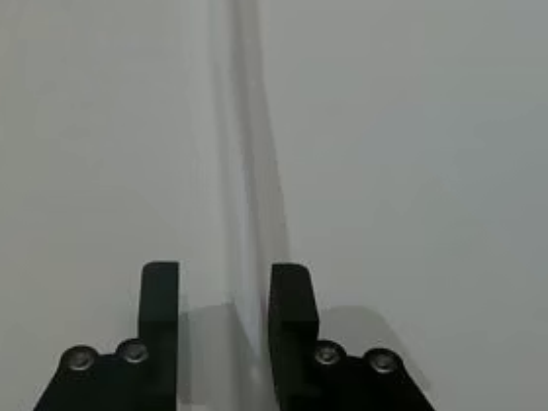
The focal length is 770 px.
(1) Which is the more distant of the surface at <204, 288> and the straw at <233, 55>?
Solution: The straw at <233, 55>
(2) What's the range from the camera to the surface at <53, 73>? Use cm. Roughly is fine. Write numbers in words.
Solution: Twenty centimetres
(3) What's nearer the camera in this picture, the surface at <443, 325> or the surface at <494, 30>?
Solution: The surface at <443, 325>
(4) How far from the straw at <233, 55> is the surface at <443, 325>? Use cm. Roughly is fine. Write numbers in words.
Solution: Nine centimetres
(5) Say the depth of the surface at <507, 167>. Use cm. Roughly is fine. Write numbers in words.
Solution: Twenty-one centimetres
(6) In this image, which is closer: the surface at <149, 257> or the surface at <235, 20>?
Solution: The surface at <149, 257>
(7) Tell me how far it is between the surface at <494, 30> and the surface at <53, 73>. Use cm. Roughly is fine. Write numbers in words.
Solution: Thirteen centimetres
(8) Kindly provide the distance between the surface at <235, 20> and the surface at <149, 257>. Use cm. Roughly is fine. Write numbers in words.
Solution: Eight centimetres
